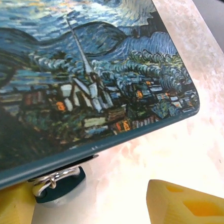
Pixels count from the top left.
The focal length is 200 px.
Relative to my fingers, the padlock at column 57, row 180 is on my left.
